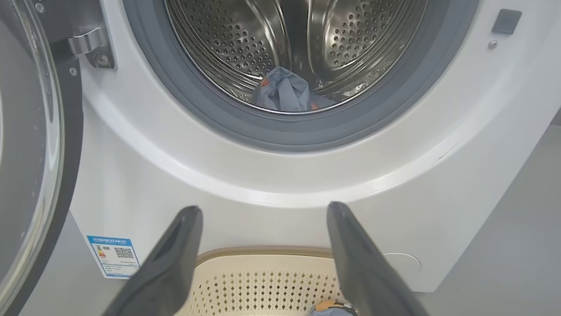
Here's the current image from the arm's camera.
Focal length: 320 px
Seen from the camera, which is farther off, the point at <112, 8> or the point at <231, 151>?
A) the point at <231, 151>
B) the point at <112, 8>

A

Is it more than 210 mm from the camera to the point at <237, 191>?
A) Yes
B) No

A

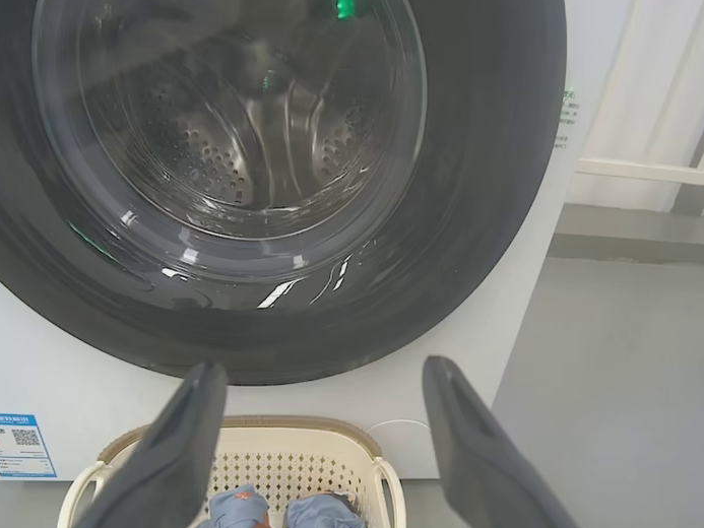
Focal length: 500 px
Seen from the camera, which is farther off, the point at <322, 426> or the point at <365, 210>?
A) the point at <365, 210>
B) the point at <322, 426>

B

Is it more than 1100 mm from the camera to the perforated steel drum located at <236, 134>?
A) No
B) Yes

A

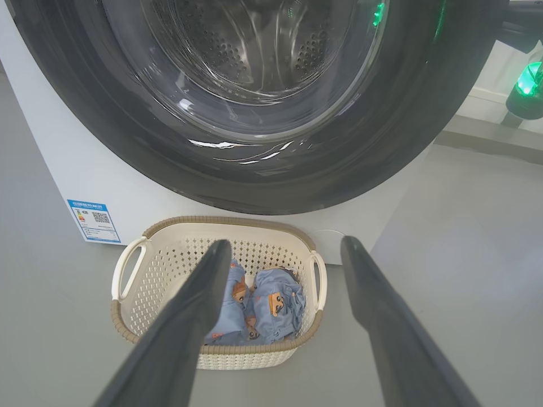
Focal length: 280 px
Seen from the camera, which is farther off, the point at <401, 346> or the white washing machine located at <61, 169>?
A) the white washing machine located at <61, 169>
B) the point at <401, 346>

A

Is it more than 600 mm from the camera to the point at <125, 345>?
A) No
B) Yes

A

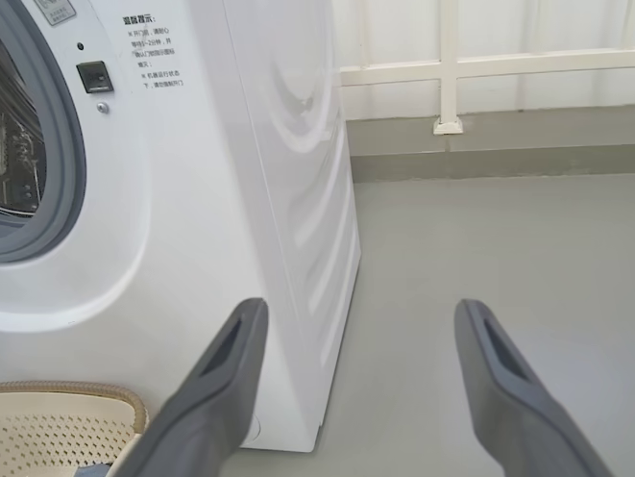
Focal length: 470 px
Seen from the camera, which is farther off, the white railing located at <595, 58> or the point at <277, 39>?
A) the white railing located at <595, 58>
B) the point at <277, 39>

A

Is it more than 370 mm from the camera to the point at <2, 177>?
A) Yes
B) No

A

